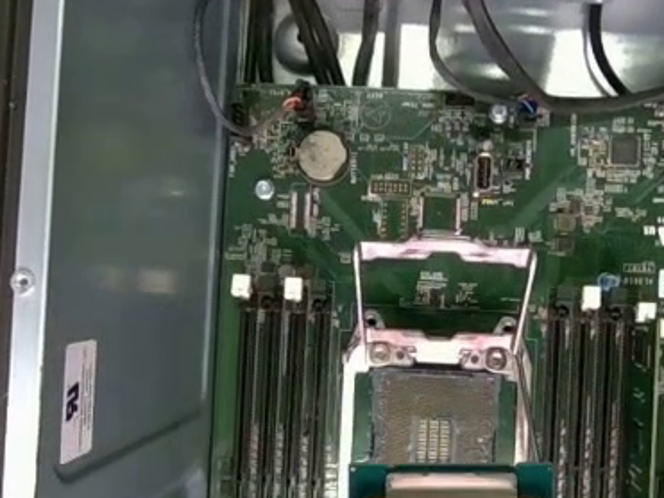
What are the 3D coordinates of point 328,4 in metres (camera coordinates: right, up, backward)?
(-0.001, 0.107, -0.317)

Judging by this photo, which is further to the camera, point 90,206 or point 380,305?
point 380,305

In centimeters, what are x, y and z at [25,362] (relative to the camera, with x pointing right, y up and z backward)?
(-6.2, -2.3, -14.9)

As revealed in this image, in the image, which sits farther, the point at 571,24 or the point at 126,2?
the point at 571,24

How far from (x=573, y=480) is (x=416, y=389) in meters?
0.07

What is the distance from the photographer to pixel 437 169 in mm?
288

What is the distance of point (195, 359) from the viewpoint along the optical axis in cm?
27.9

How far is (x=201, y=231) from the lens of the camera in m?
0.28

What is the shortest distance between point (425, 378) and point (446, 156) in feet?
0.30

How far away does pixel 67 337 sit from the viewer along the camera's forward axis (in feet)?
0.60

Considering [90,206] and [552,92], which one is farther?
[552,92]

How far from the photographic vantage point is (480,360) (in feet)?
0.91

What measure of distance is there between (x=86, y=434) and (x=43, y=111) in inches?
3.46

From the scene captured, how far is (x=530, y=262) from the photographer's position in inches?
8.88

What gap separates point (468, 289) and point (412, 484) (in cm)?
14.6

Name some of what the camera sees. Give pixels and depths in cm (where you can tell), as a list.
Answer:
- cpu cover (444, 253)
- motherboard (641, 201): 27.6 cm
- coin battery (319, 154): 29.0 cm

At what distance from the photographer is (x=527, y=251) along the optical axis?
229 mm

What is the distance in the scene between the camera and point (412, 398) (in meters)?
0.28
